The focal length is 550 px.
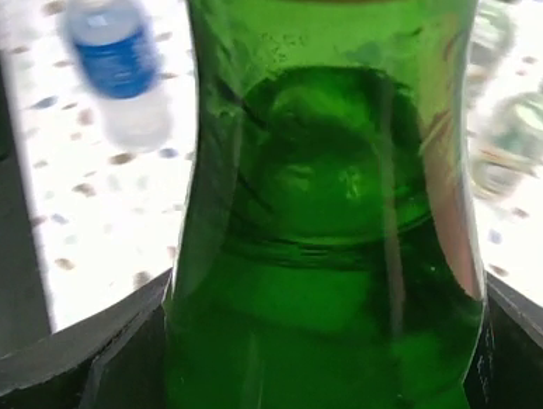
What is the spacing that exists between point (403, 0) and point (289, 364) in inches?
2.21

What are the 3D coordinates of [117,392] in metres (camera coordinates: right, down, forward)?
(-0.025, 0.031, 0.094)

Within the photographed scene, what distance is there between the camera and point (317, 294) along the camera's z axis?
0.083m

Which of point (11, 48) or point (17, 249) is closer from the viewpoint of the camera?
point (17, 249)

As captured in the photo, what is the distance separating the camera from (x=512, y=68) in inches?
24.65

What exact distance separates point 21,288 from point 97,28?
0.791 feet

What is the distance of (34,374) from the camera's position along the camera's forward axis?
0.261 ft

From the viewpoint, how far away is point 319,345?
0.280 feet

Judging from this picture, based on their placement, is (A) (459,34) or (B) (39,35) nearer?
(A) (459,34)

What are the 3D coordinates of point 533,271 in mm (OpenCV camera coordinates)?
(264, 68, 528)

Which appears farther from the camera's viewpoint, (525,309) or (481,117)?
(481,117)

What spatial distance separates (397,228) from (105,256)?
481mm

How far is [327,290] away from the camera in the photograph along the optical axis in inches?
3.26

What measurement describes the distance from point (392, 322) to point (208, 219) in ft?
0.108

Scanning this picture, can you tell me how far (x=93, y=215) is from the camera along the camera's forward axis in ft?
1.782

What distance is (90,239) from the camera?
21.01 inches

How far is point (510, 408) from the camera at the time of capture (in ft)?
0.322

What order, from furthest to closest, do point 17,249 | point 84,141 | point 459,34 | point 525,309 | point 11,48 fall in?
point 11,48 > point 84,141 > point 17,249 > point 525,309 > point 459,34

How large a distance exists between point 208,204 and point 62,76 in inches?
22.53

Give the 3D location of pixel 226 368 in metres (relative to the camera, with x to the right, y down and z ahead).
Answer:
(-0.007, 0.027, 0.092)

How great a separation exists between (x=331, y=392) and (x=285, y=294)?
0.061 ft

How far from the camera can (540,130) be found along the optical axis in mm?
442

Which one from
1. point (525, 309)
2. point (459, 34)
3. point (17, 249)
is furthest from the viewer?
point (17, 249)
